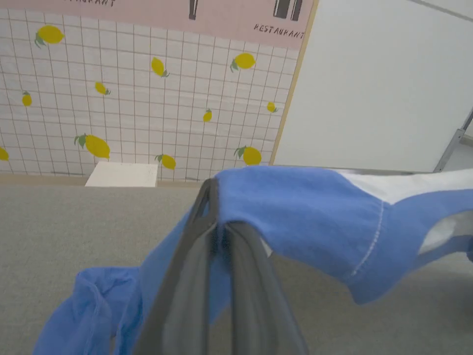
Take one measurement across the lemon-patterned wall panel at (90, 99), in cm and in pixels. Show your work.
True span ≈ 53.5 cm
Endpoints: (83, 175), (98, 20)
Span in the image = sqrt((98 - 83)^2 + (175 - 20)^2) = 156 px
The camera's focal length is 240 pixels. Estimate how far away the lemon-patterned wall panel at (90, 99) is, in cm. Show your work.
Distance = focal length * true span / span in the image = 240 * 53.5 / 156 = 82.3 cm
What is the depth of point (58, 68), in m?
0.724
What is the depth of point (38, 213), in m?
0.339
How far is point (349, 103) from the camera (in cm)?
110.9
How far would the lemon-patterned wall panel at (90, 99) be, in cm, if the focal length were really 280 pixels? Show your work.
Distance = focal length * true span / span in the image = 280 * 53.5 / 156 = 96.0 cm
